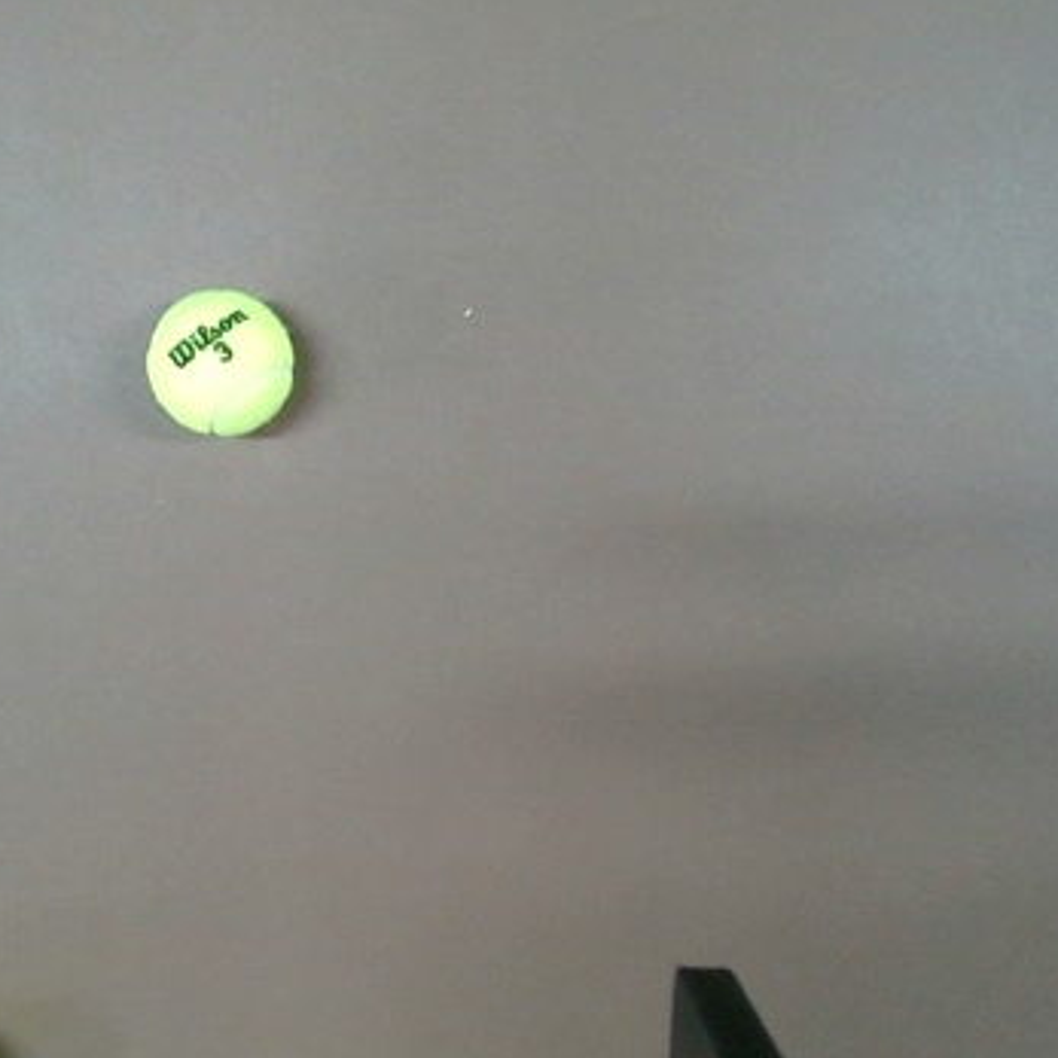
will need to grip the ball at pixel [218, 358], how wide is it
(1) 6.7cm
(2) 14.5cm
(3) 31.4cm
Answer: 1
